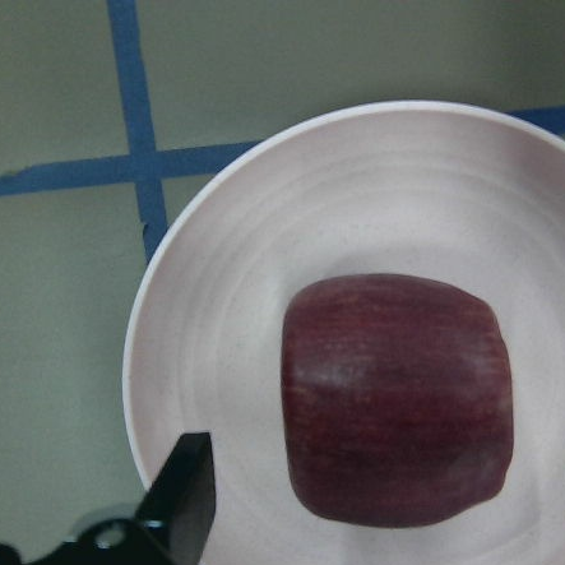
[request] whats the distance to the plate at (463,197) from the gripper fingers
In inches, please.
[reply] roughly 3.8 inches
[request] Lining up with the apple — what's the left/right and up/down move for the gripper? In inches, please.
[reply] 0.1 inches right; 0.5 inches up
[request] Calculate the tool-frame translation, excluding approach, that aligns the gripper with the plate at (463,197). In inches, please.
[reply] 1.1 inches right; 2.5 inches up
